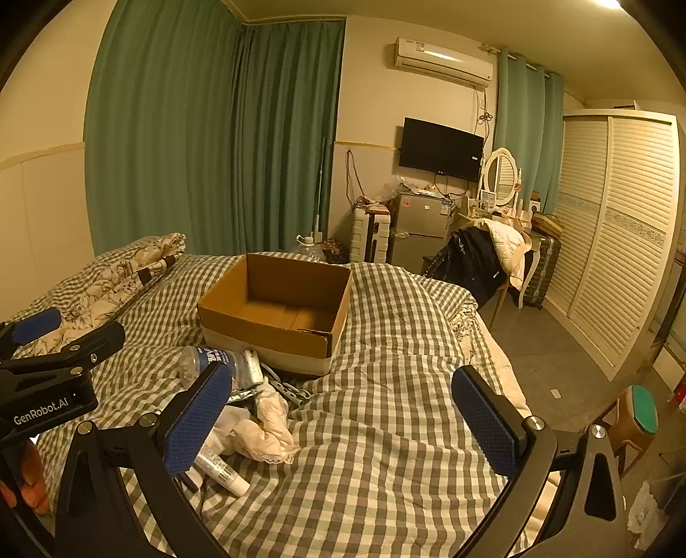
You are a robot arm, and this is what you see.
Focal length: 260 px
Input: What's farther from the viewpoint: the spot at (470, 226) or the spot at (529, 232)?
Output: The spot at (529, 232)
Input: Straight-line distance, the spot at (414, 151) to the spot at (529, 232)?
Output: 1.21 metres
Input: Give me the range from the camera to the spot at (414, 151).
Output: 1.91 metres
